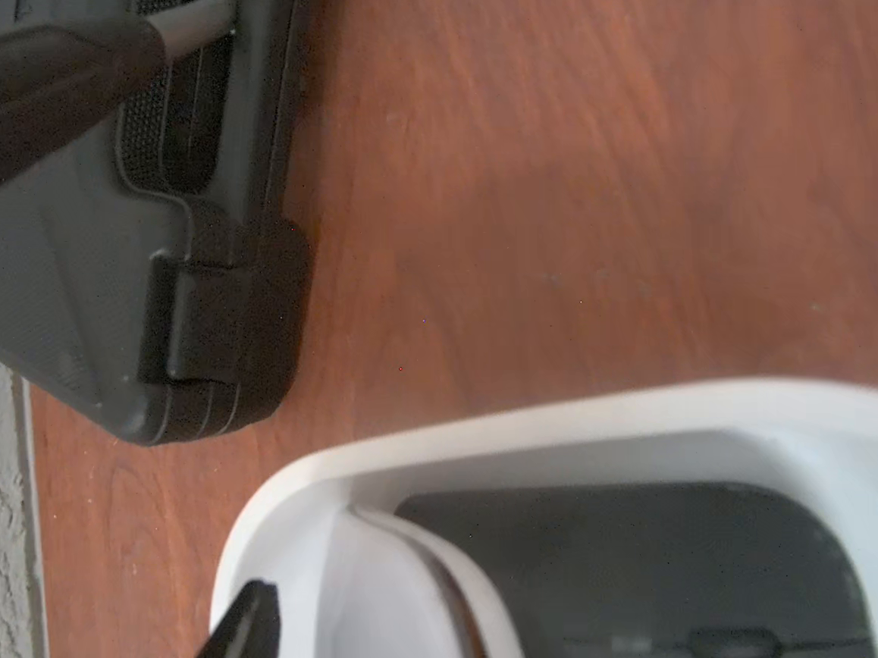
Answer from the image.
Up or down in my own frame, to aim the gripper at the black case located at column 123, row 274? Up
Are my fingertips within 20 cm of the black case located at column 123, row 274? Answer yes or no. Yes
